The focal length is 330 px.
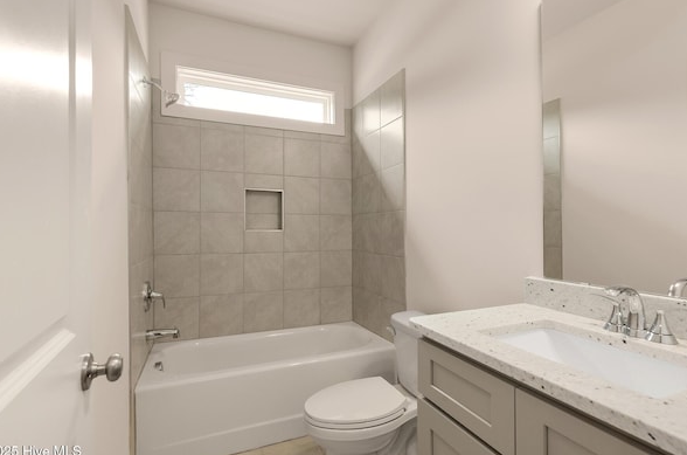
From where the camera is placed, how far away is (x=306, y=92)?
2.85 metres

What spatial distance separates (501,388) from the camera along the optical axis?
0.77 meters

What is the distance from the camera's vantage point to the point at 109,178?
4.40 feet

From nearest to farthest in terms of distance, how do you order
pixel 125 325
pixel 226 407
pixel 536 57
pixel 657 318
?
pixel 657 318 → pixel 536 57 → pixel 125 325 → pixel 226 407

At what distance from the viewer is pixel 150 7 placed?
7.67 feet

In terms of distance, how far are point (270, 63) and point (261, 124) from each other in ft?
1.65

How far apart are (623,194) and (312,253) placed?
2.12 m

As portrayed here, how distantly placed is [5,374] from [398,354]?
1.73 metres

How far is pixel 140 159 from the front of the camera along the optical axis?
6.43 ft

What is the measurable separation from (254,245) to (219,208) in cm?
38

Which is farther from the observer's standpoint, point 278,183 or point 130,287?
point 278,183

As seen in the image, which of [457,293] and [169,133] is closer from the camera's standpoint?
[457,293]

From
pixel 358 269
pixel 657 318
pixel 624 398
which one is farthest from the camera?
pixel 358 269

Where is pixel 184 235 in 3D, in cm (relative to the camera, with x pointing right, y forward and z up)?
(-115, 243, -6)

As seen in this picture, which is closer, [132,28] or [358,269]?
[132,28]

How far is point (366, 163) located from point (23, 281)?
2.41 metres

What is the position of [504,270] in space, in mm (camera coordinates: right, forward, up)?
(713, 1464, -191)

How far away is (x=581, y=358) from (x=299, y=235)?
6.88ft

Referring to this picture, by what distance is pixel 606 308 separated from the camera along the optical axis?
106 cm

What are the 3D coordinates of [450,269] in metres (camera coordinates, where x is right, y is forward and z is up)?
(0.59, 1.81, -0.23)

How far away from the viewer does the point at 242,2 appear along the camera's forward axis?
2.32m

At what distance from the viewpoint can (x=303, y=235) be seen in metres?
2.77

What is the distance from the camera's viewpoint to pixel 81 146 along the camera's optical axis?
2.13 feet
